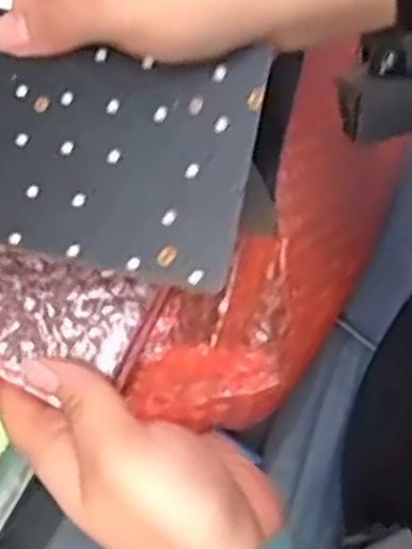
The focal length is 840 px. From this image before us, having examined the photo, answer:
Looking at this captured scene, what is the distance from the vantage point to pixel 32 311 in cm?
35.2

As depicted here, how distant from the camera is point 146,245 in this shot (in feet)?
1.01

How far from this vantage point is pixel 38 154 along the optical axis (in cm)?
31.9

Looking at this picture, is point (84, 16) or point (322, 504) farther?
point (322, 504)

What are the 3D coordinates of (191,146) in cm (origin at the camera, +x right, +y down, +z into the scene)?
(-0.5, -4.8, 30.9)

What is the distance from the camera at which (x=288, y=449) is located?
1.724 ft

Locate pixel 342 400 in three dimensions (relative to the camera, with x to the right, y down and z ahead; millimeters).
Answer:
(81, 74, 515)

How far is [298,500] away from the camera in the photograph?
49.7 centimetres

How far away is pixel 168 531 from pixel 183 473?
0.065 ft

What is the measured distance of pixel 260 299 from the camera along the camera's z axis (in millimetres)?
322

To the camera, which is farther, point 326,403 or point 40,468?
point 326,403

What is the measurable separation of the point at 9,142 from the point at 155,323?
3.83 inches

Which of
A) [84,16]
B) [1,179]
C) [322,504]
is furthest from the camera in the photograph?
[322,504]

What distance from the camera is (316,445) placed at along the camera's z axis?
509mm

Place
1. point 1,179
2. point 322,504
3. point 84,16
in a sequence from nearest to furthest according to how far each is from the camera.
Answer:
point 84,16 → point 1,179 → point 322,504

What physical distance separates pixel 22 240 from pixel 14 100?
0.06 meters

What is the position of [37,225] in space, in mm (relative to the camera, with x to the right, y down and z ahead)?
(-64, -19, 316)

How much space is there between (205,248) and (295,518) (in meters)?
0.24

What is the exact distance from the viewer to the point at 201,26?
28.9cm

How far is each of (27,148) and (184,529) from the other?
0.15m

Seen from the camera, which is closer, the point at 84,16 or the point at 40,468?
the point at 84,16

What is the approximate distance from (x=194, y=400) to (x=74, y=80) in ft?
0.45

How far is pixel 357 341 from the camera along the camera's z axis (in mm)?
527
